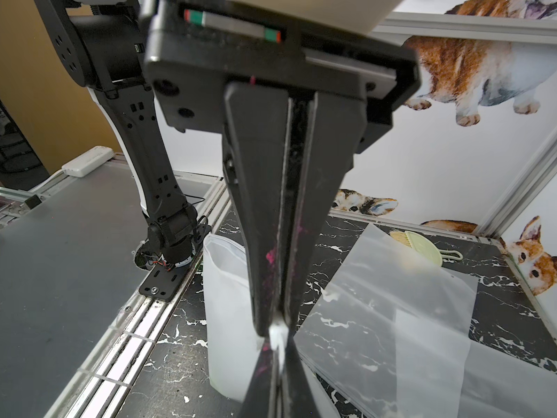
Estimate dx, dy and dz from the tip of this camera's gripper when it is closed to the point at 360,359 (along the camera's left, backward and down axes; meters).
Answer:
(-0.137, -0.296, 0.185)

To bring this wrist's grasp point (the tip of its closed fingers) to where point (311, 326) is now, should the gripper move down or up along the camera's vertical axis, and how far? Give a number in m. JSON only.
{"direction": "down", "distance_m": 0.150}

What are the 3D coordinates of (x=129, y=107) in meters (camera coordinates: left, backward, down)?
(0.193, -0.305, -0.123)

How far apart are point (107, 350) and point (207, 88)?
486mm

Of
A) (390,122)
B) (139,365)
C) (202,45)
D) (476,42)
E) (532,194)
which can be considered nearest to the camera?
(202,45)

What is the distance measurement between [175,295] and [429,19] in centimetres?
67.7

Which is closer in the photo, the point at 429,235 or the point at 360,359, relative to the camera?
the point at 360,359

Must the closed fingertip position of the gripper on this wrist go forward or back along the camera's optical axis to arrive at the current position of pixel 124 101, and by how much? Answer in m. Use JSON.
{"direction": "forward", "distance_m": 0.203}

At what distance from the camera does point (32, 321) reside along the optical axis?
422 mm

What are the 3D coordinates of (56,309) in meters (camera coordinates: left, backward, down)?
(0.417, -0.439, 0.175)

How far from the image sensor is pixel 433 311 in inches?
17.64

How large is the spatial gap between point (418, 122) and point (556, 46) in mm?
224

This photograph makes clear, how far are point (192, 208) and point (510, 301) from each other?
682 mm

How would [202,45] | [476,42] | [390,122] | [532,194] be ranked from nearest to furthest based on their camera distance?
1. [202,45]
2. [390,122]
3. [476,42]
4. [532,194]

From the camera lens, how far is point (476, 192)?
1.971 feet

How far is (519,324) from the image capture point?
444 mm

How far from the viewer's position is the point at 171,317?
1.430 feet

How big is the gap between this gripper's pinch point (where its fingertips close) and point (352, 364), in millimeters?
367

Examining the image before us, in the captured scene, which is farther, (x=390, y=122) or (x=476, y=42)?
(x=476, y=42)

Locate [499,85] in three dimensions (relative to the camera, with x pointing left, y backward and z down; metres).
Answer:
(-0.440, -0.465, -0.229)

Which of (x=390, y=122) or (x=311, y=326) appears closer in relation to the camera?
(x=390, y=122)

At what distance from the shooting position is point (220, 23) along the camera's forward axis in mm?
69

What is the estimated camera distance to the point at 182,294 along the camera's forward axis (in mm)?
475

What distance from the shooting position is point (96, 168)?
78.5 cm

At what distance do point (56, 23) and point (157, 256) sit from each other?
39.9 cm

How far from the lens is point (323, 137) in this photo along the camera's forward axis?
7.8cm

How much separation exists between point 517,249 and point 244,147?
2.581 feet
